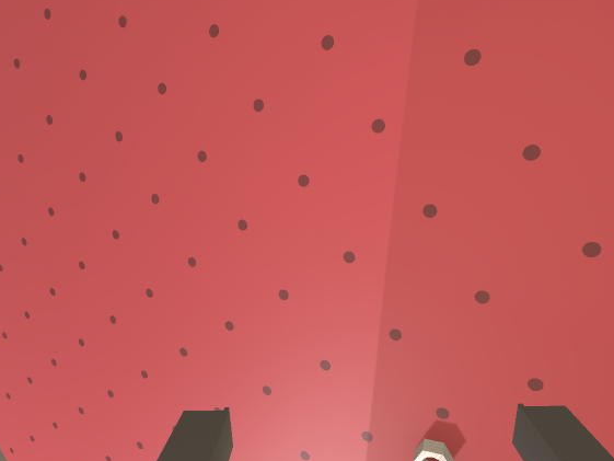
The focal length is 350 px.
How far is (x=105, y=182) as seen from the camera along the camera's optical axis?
0.762 feet

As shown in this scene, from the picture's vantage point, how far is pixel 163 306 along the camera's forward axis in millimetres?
229

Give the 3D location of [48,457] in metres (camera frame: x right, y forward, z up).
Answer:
(-0.229, 0.316, -0.202)

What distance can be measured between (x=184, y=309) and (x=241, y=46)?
0.153 meters

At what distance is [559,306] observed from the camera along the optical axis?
138 millimetres

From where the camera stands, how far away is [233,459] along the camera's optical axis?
0.226 meters

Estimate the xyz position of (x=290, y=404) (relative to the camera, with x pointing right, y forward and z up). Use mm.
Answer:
(-9, 200, -101)

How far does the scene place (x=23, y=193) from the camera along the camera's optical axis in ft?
0.880

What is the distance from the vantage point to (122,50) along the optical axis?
0.210 meters

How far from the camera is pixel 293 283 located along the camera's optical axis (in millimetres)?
187

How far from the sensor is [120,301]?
24.5 cm

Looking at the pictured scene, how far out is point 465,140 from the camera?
0.144 metres

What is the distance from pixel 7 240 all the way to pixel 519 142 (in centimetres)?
35.4

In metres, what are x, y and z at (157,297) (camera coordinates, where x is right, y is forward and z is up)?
(-0.096, 0.230, -0.044)

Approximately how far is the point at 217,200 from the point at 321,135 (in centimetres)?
7.0

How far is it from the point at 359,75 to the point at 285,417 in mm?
188
